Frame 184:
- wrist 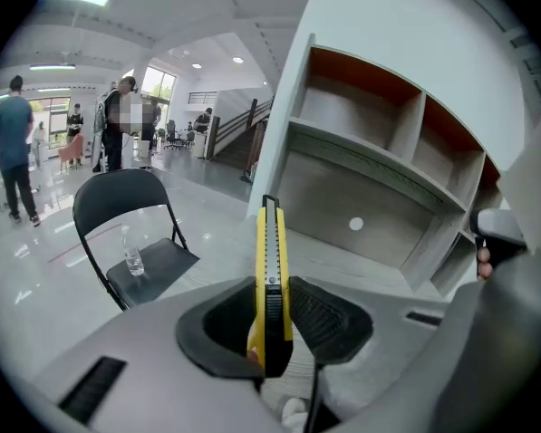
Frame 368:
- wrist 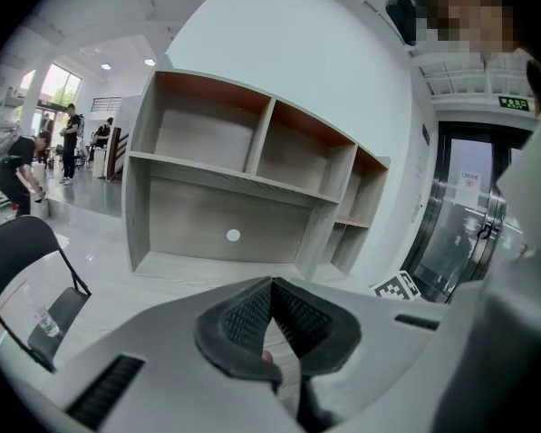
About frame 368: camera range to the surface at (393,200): 78.6 cm
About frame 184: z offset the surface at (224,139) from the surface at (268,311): 380.3 cm
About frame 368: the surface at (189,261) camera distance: 45.2 cm
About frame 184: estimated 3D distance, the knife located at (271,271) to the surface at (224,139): 477.3 cm
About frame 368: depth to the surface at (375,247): 91.0 cm
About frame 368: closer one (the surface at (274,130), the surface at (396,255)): the surface at (274,130)
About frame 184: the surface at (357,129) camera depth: 33.7 cm
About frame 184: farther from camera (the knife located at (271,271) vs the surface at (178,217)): the surface at (178,217)
